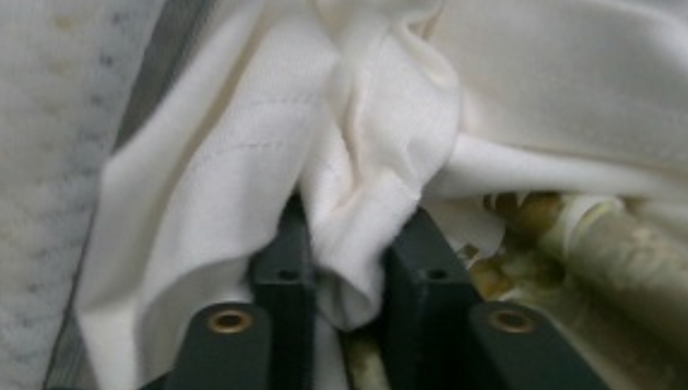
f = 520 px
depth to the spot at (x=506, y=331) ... 6.8 cm
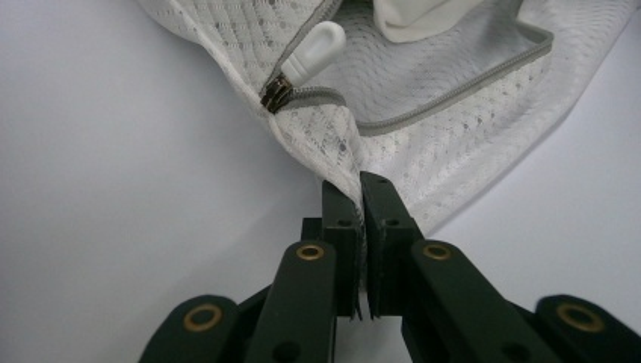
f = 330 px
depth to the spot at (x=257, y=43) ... 11.0 cm
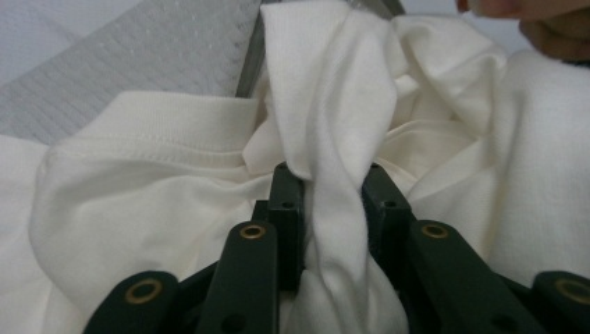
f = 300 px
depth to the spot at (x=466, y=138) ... 11.0 cm
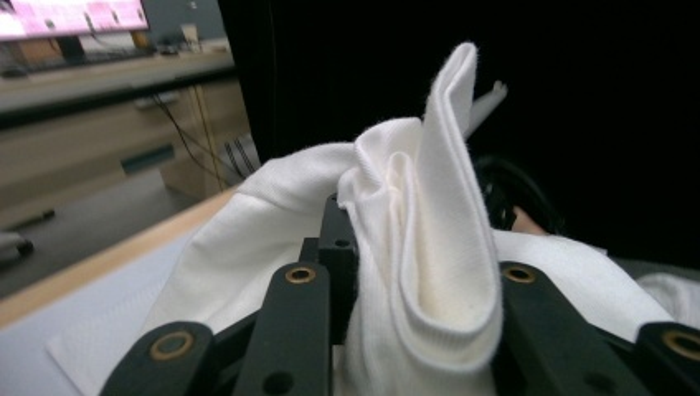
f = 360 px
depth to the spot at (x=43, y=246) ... 154.8 cm
